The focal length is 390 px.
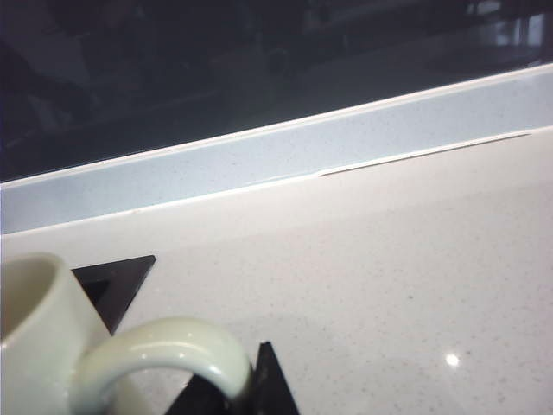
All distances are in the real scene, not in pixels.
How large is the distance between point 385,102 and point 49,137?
1.086 feet

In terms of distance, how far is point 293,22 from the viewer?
0.349 m

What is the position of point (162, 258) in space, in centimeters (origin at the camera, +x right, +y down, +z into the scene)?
(-9.5, 4.2, 31.6)

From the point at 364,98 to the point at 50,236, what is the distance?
0.347 meters

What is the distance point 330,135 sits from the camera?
1.202 ft

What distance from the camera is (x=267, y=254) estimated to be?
11.20 inches

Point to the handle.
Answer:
[165, 354]

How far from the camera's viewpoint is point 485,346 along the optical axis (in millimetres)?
174

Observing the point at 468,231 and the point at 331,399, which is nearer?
the point at 331,399

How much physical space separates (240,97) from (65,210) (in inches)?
8.49

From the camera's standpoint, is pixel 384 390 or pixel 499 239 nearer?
pixel 384 390

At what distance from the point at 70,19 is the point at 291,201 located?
0.256 m

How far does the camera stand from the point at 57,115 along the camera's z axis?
1.270 feet

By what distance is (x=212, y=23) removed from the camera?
35.1 cm

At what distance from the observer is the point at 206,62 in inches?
14.34

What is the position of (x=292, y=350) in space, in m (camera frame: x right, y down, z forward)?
(0.006, 0.072, 0.197)

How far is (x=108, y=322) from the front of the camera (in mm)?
248

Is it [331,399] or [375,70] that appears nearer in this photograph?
[331,399]
